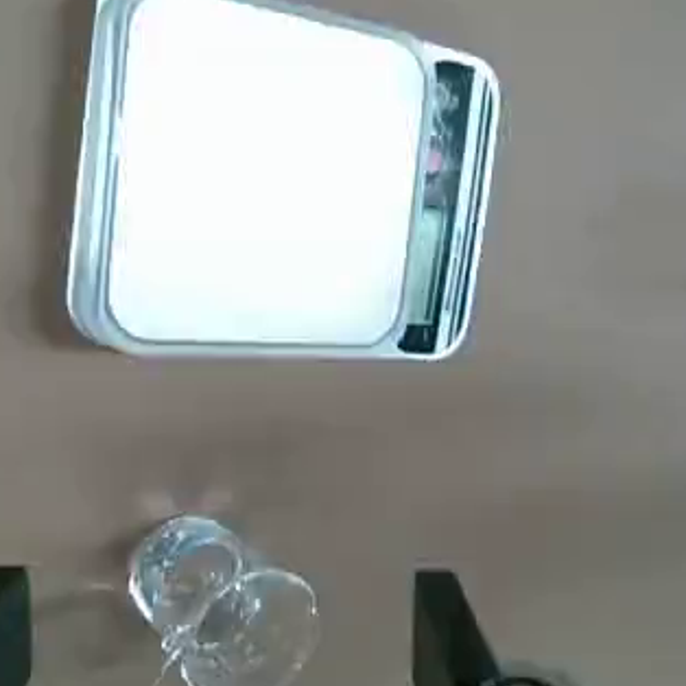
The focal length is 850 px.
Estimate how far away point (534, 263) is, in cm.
46.7
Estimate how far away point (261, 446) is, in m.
0.399
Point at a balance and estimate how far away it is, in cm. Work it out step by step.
Pixel: (267, 169)
Opposite edges: (262, 355), (303, 6)
Span in pixels = √((303 − 262)² + (355 − 6)²) = 351 px
Real span ≈ 14.3 cm
Distance = focal length × real span / span in pixels = 850 × 14.3 / 351 = 34.6 cm
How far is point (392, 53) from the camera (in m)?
0.364
